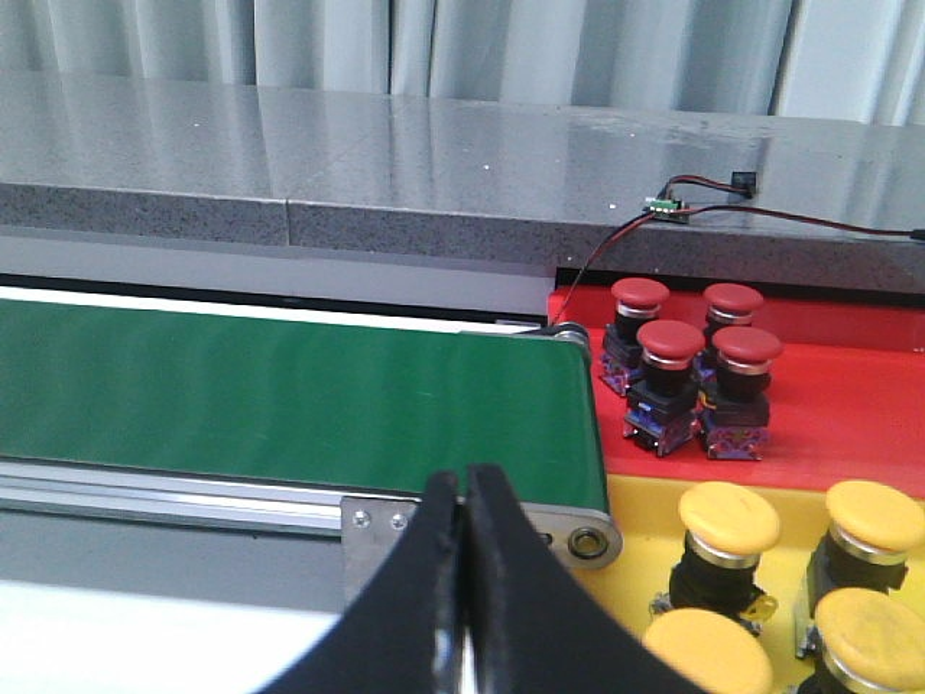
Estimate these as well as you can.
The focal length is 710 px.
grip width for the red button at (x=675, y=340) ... 3.7cm
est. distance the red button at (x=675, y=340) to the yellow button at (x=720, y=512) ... 14.7cm
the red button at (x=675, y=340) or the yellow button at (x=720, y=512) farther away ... the red button
